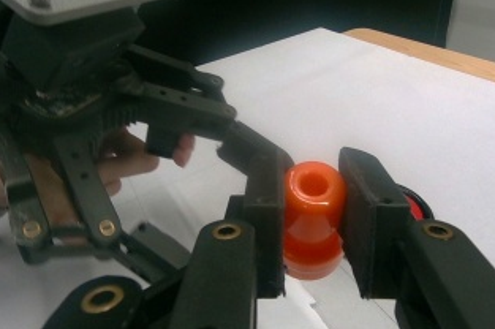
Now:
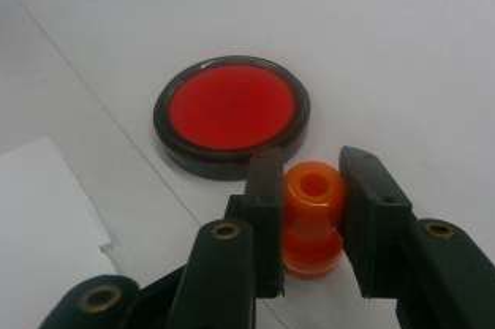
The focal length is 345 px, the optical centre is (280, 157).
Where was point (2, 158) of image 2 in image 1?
hidden
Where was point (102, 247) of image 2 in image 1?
[311, 305]
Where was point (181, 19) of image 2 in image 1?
[324, 148]
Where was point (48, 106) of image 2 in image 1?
hidden
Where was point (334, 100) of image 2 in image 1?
[447, 213]
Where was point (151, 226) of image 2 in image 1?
[336, 295]
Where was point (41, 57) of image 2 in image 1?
[238, 175]
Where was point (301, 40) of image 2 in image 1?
[414, 166]
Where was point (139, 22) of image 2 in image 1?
[296, 151]
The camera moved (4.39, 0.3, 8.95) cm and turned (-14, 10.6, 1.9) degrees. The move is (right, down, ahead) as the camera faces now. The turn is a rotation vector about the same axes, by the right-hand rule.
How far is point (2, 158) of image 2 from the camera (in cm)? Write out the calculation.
Same point in image 1: hidden, so can't triangulate
Depth by eye ≈ 14.8 cm
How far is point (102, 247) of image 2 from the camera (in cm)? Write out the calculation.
Same point in image 1: (311, 305)
Lens distortion: small
Corrected for the turn = (311, 305) rotated by (14, -10.6, -1.9) degrees = (250, 213)
Shift in x = 250 − 102 = 148 px
Pixels from centre = 250 − 280 = -30 px
Depth = (focal length × move right − pixels from centre × move ahead) ÷ shift = (345 × 4.39 − (-30) × 8.95) ÷ 148 = (1514.55 − (-268.5)) ÷ 148 = 1783.05 ÷ 148 = 12.0 cm
